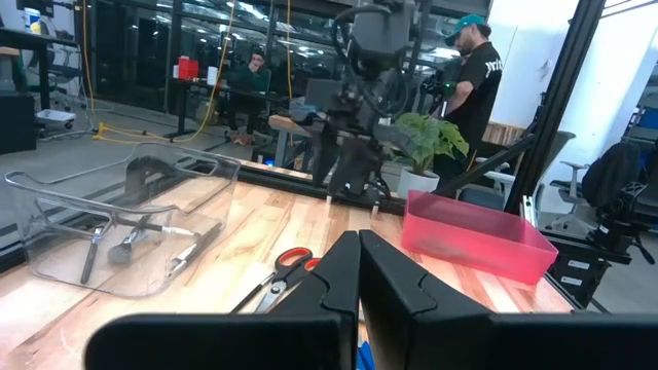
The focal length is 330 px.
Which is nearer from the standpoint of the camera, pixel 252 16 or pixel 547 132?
pixel 547 132

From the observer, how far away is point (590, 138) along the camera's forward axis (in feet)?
11.41

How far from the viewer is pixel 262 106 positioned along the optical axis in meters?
3.95

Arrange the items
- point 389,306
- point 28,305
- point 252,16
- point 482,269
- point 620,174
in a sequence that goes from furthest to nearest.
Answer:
point 252,16, point 620,174, point 482,269, point 28,305, point 389,306

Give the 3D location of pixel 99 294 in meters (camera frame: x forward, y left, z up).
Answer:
(0.354, 0.249, -0.113)

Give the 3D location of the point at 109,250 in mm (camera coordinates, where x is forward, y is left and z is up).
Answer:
(339, 227, -63)

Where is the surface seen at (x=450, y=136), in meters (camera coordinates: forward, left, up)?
(0.814, -0.293, 0.129)

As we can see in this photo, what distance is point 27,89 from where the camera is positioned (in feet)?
11.46

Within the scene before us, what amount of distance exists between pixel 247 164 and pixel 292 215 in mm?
286

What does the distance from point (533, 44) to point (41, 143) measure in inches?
211.67

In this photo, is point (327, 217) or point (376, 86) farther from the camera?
point (327, 217)

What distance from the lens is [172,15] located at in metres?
4.12

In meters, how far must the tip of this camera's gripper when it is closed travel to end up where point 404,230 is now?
0.53

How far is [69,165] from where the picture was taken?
291.2cm

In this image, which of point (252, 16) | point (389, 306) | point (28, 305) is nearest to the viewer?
point (389, 306)

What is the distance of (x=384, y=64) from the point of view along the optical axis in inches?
15.12

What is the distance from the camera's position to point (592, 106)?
135.02 inches

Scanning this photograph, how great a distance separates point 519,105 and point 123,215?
445.6 cm

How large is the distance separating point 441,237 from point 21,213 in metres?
0.58

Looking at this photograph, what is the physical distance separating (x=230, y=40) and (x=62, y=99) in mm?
2049

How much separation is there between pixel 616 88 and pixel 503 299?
13.157ft

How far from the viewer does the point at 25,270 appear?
0.36m

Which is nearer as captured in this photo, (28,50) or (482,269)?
(482,269)

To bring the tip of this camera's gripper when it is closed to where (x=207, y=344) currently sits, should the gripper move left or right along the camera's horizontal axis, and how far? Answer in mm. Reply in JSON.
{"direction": "left", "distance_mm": 23}

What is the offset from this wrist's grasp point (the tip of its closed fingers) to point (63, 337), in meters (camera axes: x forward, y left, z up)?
(0.187, 0.251, -0.115)

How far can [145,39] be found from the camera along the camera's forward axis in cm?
420.4

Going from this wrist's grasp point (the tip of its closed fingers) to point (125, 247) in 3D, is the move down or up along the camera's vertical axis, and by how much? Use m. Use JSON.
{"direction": "down", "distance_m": 0.041}
